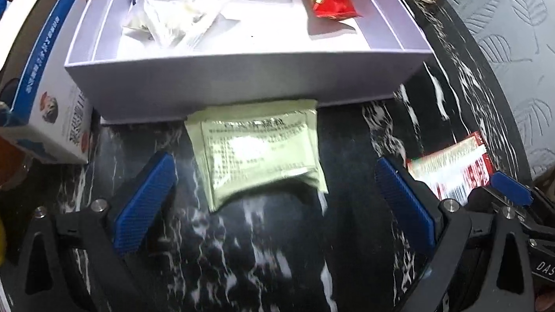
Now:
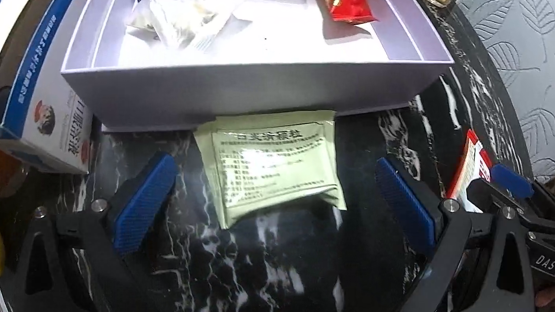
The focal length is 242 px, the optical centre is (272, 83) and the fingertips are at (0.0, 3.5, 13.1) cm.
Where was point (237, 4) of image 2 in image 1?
[223, 4]
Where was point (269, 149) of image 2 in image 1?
[254, 136]
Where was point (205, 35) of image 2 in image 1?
[194, 33]
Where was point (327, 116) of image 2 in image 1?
[309, 105]
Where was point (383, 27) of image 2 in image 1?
[367, 22]
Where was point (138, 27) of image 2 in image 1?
[133, 28]
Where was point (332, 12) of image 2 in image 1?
[315, 9]
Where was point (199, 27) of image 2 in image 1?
[189, 26]
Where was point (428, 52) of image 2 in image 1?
[408, 42]
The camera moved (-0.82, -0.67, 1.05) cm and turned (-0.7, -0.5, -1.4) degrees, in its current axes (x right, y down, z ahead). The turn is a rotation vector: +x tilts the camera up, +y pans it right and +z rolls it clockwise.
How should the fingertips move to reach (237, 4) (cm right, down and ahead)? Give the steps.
Match in image 1: (223, 4)
Lens distortion: small
With the camera's turn undone = (223, 4) rotated by (0.7, 0.5, 1.4) degrees = (227, 0)
Shift in x = 227 - 237 = -10 px
Pixels from centre = 227 - 272 = -45 px
Depth = (focal length * move right - pixels from centre * move ahead) / shift = (242 * (-0.82) - (-45) * 1.05) / (-10) = (-198.44 - (-47.25)) / (-10) = -151.19 / (-10) = 15.1 cm
Right of the camera ≈ -2.3 cm
Down from the camera ≈ -5.2 cm
From the fingertips = (right, down, depth) - fingertips = (-2.3, -5.2, 15.1) - (0.0, 3.5, 13.1) = (-2.3, -8.7, 2.0) cm
If I closed now, would that point be between the fingertips? no
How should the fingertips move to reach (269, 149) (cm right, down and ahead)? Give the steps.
Match in image 1: (254, 136)
Lens distortion: small
With the camera's turn undone = (254, 136) rotated by (0.7, 0.5, 1.4) degrees = (255, 132)
Shift in y = 132 - 149 = -17 px
Pixels from centre = 132 - 83 = 49 px
Depth = (focal length * move down - pixels from centre * move ahead) / shift = (242 * (-0.67) - 49 * 1.05) / (-17) = (-162.14 - 51.45) / (-17) = -213.59 / (-17) = 12.6 cm
Right of the camera = (x - centre x) * depth / focal length = (269 - 272) * 12.6 / 242 = -0.2 cm
Down from the camera = (y - centre y) * depth / focal length = (149 - 83) * 12.6 / 242 = 3.4 cm
From the fingertips = (right, down, depth) - fingertips = (-0.2, 3.4, 12.6) - (0.0, 3.5, 13.1) = (-0.2, -0.1, -0.5) cm
If I closed now, would that point be between the fingertips? yes
